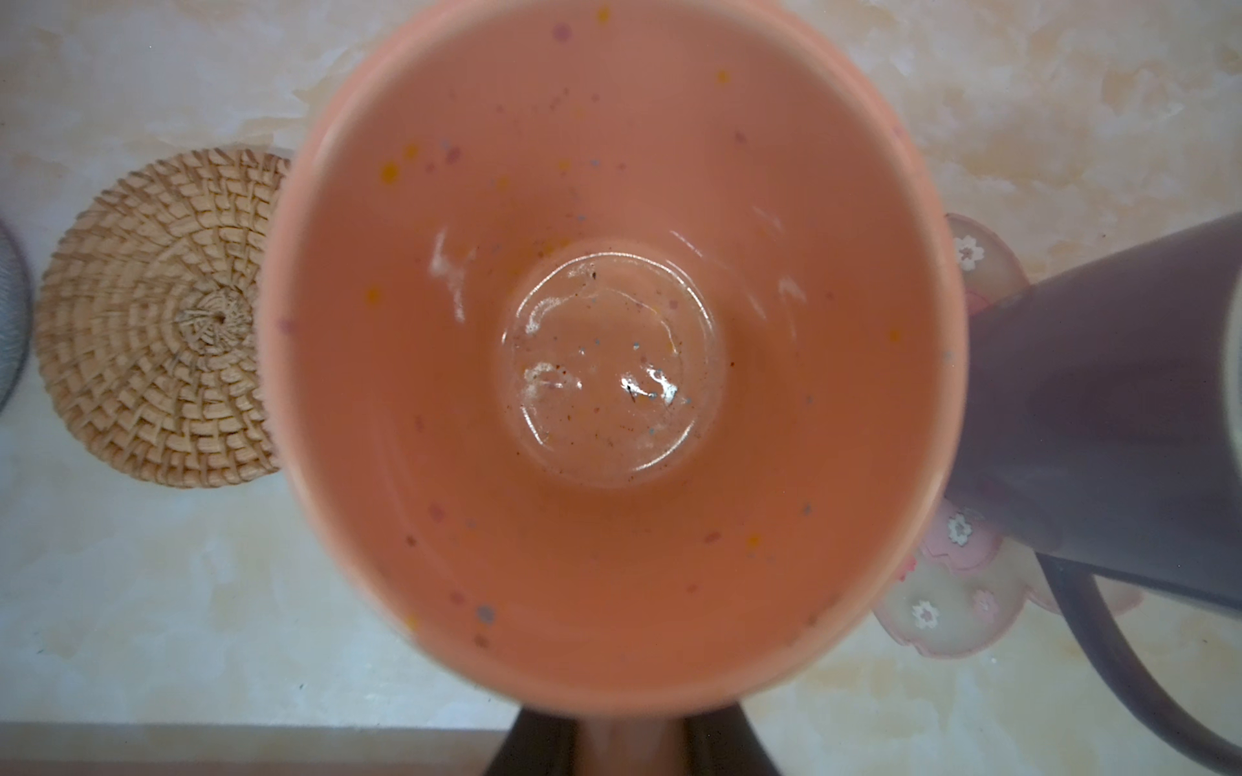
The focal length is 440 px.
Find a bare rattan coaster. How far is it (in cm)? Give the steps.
Location: (144, 311)
Edge pixels: (153, 481), (163, 159)
Apparent size = √((163 - 153)² + (481 - 159)²) = 322 px
Physical size ≈ 10.2 cm
Distance = focal length × physical size / apparent size = 440 × 10.2 / 322 = 13.9 cm
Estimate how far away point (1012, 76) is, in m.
0.196
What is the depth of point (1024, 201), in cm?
18.8
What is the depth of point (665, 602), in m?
0.073
